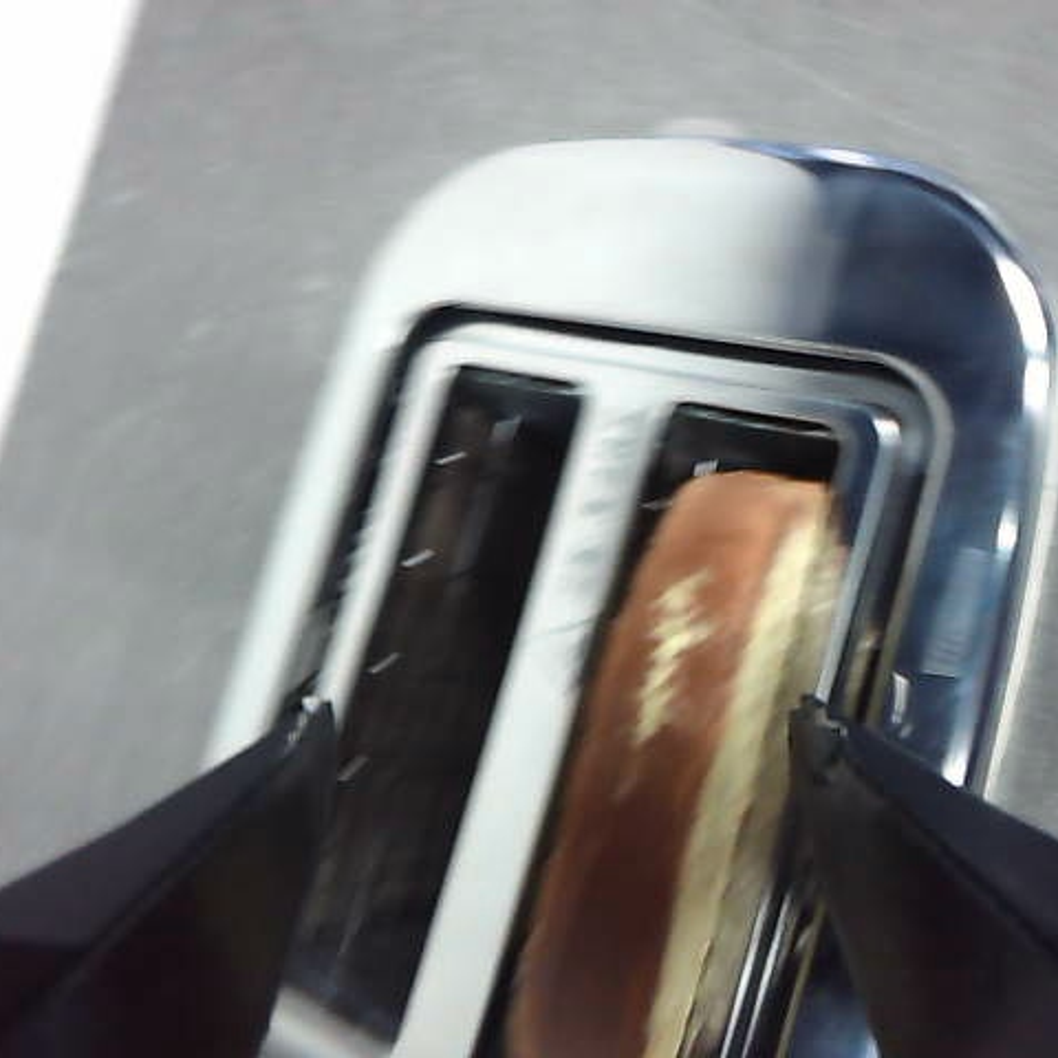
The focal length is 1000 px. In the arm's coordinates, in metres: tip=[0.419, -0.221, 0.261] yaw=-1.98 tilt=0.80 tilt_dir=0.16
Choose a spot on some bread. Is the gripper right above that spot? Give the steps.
Bread: at (704, 706)
Spot straight below the gripper: (653, 746)
Gap right in the image ≈ 0.007 m
Gap up in the image ≈ 0.005 m
Image right, in the arm's axes = (cos(yaw), sin(yaw)) = (cos(-1.98), sin(-1.98)) = (-0.398, -0.917)
Image up, in the arm's axes = (-sin(yaw), cos(yaw)) = (0.917, -0.398)
Move = gap right · image right + gap up · image up = 0.007 · (-0.398, -0.917) + 0.005 · (0.917, -0.398) = (0.002, -0.008) m
Target = tip + move = (0.419, -0.221) + (0.002, -0.008) = (0.421, -0.229) m
Distance to move = √(0.002² + (-0.008)²) = 0.008 m
Lined up (within 0.02 m)? 0.008 < 0.02, so yes
